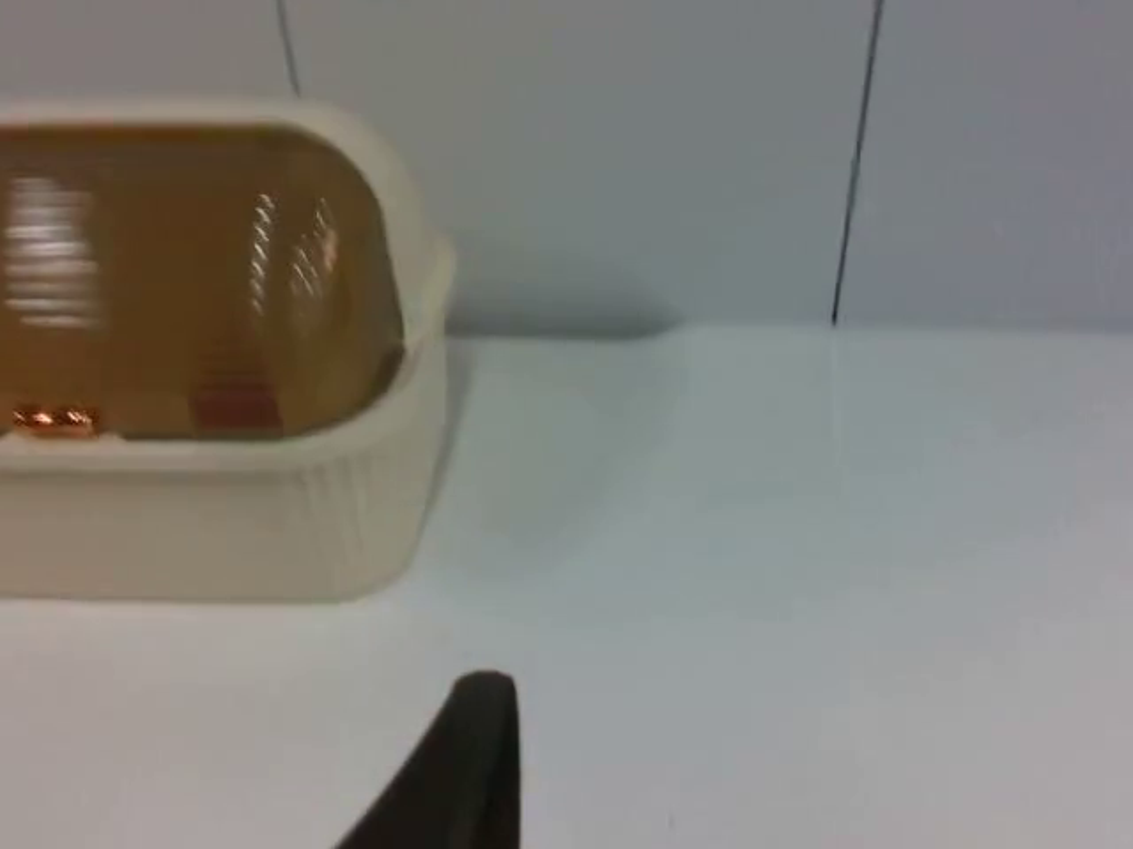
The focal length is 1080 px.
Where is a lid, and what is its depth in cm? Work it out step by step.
Pixel: (199, 287)
Opposite edges: (202, 124), (202, 437)
Size in pixels = 437 - 124 = 313 px
Physical size ≈ 16.1 cm
Depth = focal length * physical size / size in pixels = 1080 * 16.1 / 313 = 55.6 cm
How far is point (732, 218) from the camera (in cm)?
79.1
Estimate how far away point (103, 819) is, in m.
0.52
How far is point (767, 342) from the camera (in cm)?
83.2
